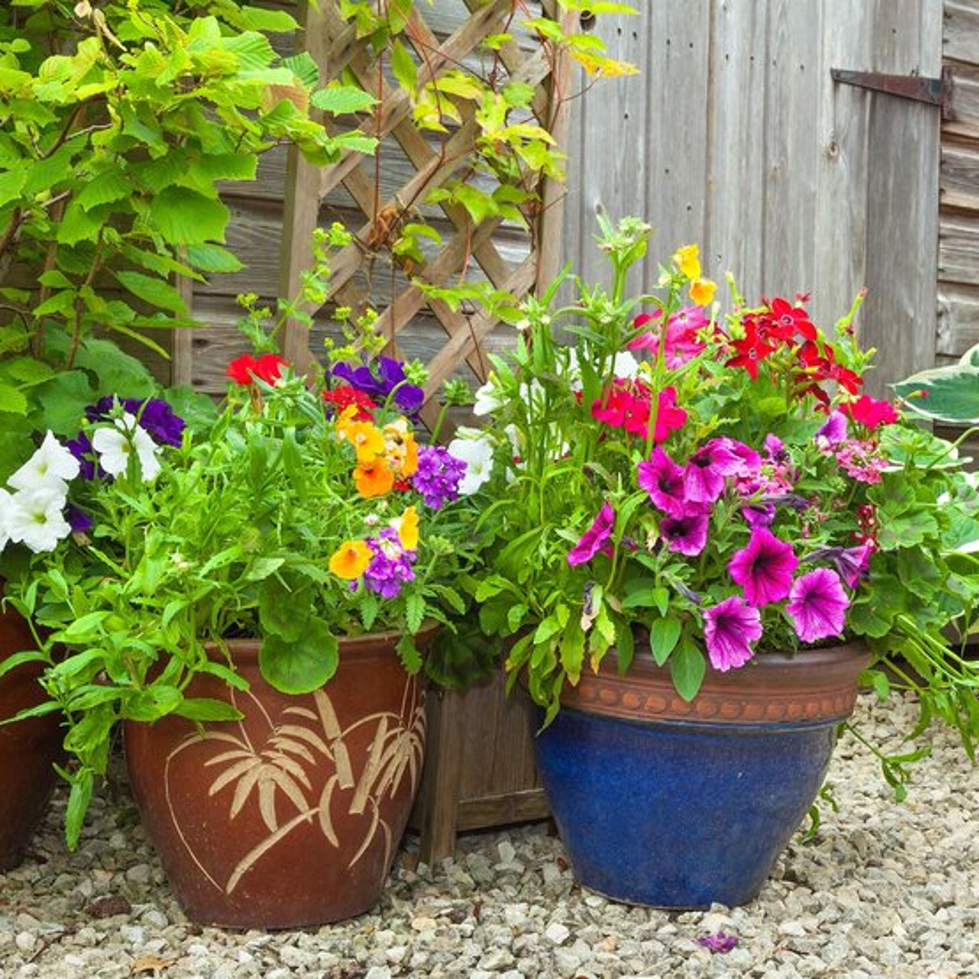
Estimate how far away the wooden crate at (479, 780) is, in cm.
217.8
